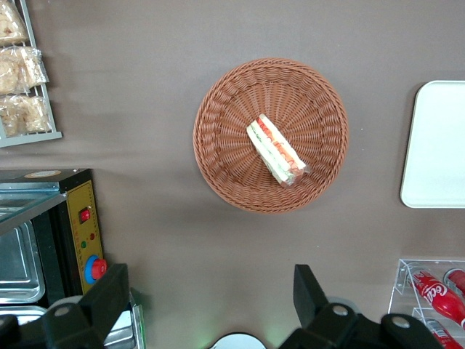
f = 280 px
how wide the sandwich located at x=276, y=149 is? Report lengths in mm. No need to be exact. Leave out the unit.
53
For the sandwich located at x=276, y=149 and the tray located at x=439, y=145, whose distance to the camera is larger?
tray
